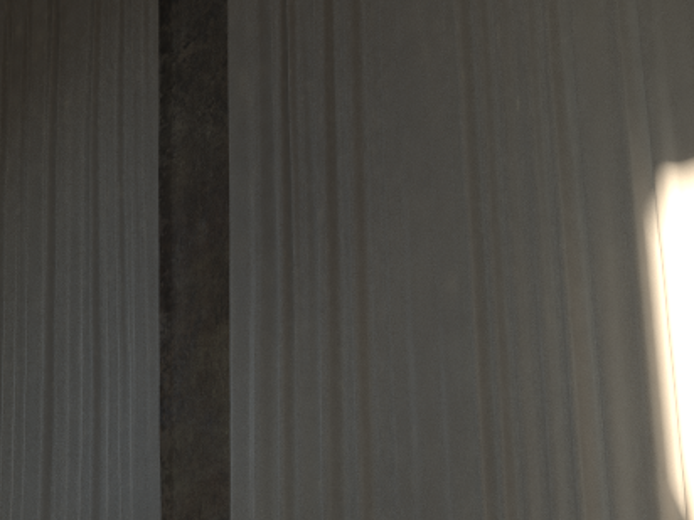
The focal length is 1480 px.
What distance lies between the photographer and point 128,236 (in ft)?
43.0

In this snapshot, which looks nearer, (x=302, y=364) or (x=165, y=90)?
(x=302, y=364)

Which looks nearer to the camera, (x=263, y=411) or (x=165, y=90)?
(x=263, y=411)

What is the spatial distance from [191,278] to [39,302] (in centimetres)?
208

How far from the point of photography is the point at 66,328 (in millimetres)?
13580

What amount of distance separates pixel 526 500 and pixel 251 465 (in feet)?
9.05

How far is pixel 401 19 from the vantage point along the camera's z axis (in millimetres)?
11016

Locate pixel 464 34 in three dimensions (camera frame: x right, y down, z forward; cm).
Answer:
(83, -158, 1047)

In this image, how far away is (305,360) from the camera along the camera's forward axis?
11072mm

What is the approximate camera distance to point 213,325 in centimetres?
1227

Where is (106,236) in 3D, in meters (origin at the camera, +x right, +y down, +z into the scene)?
(-2.08, -0.20, 13.31)

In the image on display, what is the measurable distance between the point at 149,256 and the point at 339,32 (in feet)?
8.81

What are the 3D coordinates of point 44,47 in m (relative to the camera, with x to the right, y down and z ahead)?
(-2.88, -2.03, 14.79)

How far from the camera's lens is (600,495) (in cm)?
890

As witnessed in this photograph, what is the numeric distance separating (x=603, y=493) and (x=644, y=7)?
307 cm

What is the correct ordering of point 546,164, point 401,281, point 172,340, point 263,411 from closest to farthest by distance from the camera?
point 546,164, point 401,281, point 263,411, point 172,340

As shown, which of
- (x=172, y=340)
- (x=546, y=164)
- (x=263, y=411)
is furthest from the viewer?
(x=172, y=340)

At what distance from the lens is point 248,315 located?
11.7 m

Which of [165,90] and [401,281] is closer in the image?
[401,281]

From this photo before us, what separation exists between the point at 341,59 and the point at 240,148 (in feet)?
4.06

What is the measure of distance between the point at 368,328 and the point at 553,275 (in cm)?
172

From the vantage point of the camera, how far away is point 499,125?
1012 centimetres

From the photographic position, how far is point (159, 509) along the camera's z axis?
12100mm
